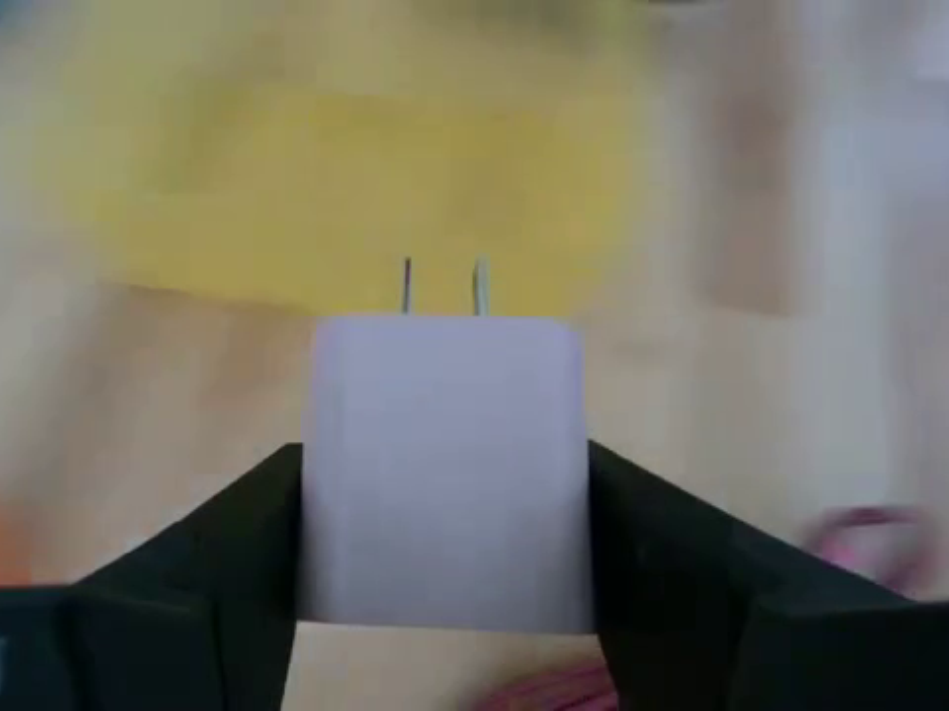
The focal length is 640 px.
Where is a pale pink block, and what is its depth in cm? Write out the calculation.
Pixel: (443, 465)
Edges: (445, 316), (445, 627)
Size in pixels = 627 - 316 = 311 px
Actual size ~ 4.3 cm
Distance from the camera = focal length * actual size / size in pixels = 640 * 4.3 / 311 = 8.8 cm
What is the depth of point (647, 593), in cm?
7.9
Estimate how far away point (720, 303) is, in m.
0.235
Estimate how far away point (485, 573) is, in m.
0.085
